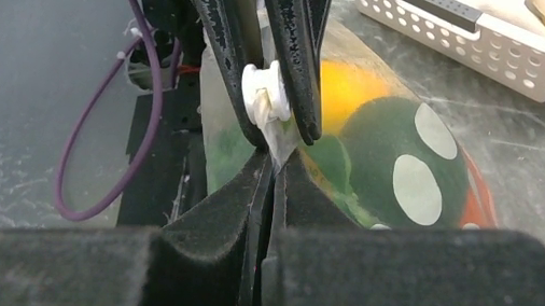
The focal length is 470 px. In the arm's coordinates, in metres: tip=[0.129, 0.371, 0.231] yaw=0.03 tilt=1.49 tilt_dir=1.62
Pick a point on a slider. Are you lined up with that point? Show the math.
Slider: pixel (266, 93)
Going straight down, the gripper lands at: (277, 151)
Offset right in the picture ≈ 0.005 m, after correcting for the viewing angle (in raw pixels, the point is left of the landing spot)
Offset up in the picture ≈ -0.001 m
Picture right, in the arm's axes = (cos(yaw), sin(yaw)) = (cos(0.03), sin(0.03)) = (1.000, 0.030)
Picture up, in the arm's axes = (-sin(yaw), cos(yaw)) = (-0.030, 1.000)
Move = offset right × picture right + offset up × picture up = 0.005 × (1.000, 0.030) + (-0.001) × (-0.030, 1.000) = (0.005, -0.001) m
Goal = tip + move = (0.129, 0.371) + (0.005, -0.001) = (0.134, 0.370) m
Distance to move = √(0.005² + (-0.001)²) = 0.005 m
Lined up (within 0.02 m)? 0.005 < 0.02, so yes
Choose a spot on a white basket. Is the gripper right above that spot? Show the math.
White basket: pixel (445, 9)
Going straight down, the gripper lands at: (277, 151)
Offset right in the picture ≈ 0.083 m
Offset up in the picture ≈ 0.173 m
Picture right, in the arm's axes = (cos(yaw), sin(yaw)) = (cos(0.03), sin(0.03)) = (1.000, 0.030)
Picture up, in the arm's axes = (-sin(yaw), cos(yaw)) = (-0.030, 1.000)
Move = offset right × picture right + offset up × picture up = 0.083 × (1.000, 0.030) + 0.173 × (-0.030, 1.000) = (0.078, 0.175) m
Goal = tip + move = (0.129, 0.371) + (0.078, 0.175) = (0.207, 0.546) m
Distance to move = √(0.078² + 0.175²) = 0.192 m
Lined up (within 0.02 m)? 0.192 ≥ 0.02, so no
